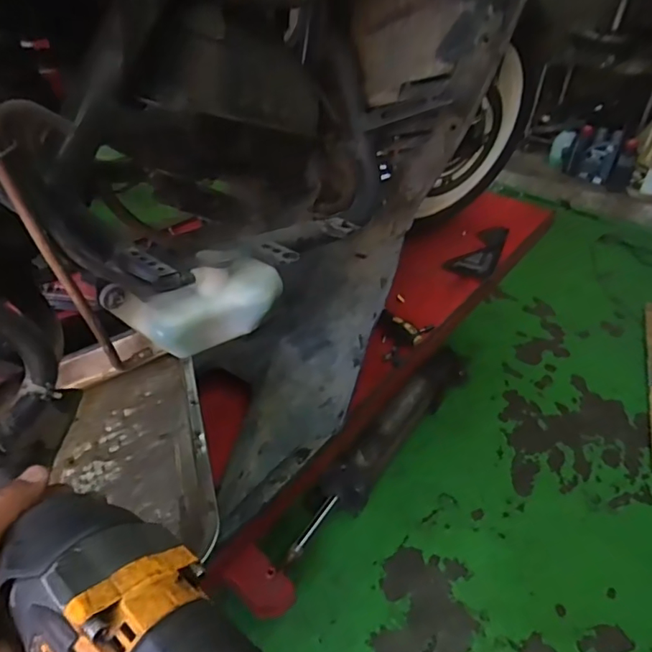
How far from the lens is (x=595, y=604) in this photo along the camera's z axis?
93.0cm

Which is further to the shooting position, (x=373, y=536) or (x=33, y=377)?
(x=373, y=536)

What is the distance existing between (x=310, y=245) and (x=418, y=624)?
712mm

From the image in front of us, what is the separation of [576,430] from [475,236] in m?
0.559

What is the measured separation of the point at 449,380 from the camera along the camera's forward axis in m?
1.295

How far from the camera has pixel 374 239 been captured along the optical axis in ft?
2.631

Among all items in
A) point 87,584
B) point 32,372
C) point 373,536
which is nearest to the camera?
point 87,584

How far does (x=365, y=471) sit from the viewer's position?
100.8 centimetres

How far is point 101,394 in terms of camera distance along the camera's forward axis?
0.649 metres

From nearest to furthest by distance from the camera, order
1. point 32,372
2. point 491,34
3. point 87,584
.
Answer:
1. point 87,584
2. point 32,372
3. point 491,34

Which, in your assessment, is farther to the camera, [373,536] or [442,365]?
[442,365]

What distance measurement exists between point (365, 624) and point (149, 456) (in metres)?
0.576

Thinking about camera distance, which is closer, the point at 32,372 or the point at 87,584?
the point at 87,584

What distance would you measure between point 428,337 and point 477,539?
46.7 centimetres

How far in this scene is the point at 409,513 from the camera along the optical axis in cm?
105.0

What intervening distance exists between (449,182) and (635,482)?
2.597 ft

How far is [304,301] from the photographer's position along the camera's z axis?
75.0 centimetres

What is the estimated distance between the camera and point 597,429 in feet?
4.104

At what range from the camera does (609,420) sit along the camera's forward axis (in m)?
1.261

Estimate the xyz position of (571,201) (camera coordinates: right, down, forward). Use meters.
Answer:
(0.966, -0.491, 2.009)

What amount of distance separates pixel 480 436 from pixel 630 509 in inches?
13.26

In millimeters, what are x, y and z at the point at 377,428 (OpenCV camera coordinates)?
(105, 209, 1040)

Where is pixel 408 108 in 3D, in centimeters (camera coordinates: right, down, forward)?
(10.2, -26.9, 63.1)
